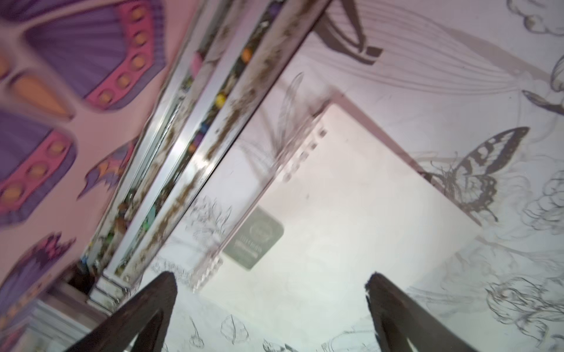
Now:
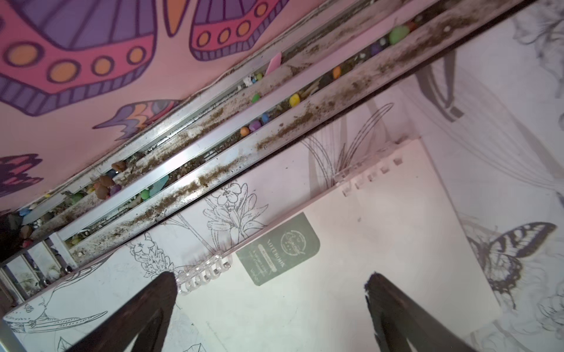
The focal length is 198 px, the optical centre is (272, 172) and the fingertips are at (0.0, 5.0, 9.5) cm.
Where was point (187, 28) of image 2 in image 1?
[81, 103]
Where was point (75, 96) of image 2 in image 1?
[39, 195]
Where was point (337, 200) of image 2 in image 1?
[282, 187]
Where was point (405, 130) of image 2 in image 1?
[324, 94]
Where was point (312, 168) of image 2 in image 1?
[252, 164]
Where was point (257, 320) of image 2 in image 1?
[260, 293]
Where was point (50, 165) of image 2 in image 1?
[72, 229]
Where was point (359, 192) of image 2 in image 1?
[298, 173]
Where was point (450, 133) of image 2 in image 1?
[374, 77]
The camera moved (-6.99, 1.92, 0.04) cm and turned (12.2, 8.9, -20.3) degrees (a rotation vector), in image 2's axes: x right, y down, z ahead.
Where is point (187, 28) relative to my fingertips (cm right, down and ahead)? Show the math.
Same point in image 1: (81, 103)
Lens distortion: small
Without the rotation = (81, 103) rotated by (-12.2, -8.9, 20.3) degrees = (68, 69)
Parallax in x = 68 - 187 = -119 px
Pixels from centre = 68 - 272 = -204 px
Depth = (focal length * move right - pixels from centre * move ahead) / parallax = (198 * (-6.99) - (-204) * 0.04) / (-119) = (-1384.02 - (-8.16)) / (-119) = -1375.86 / (-119) = 11.6 cm
Right of the camera ≈ -4.9 cm
Down from the camera ≈ -8.0 cm
Offset = (right, down, depth) - fingertips = (-4.9, -8.0, 11.6) - (0.0, 5.0, 9.5) = (-4.9, -13.0, 2.1) cm
Between the fingers? no
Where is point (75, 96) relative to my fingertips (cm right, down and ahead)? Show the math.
Same point in image 1: (39, 195)
Lens distortion: small
Without the rotation = (39, 195) rotated by (-12.2, -8.9, 20.3) degrees = (-51, 138)
Parallax in x = -51 - 75 = -126 px
Pixels from centre = -51 - 272 = -323 px
Depth = (focal length * move right - pixels from centre * move ahead) / parallax = (198 * (-6.99) - (-323) * 0.04) / (-126) = (-1384.02 - (-12.92)) / (-126) = -1371.1 / (-126) = 10.9 cm
Right of the camera ≈ -10.9 cm
Down from the camera ≈ -3.9 cm
Offset = (right, down, depth) - fingertips = (-10.9, -3.9, 10.9) - (0.0, 5.0, 9.5) = (-10.9, -8.9, 1.4) cm
Between the fingers? no
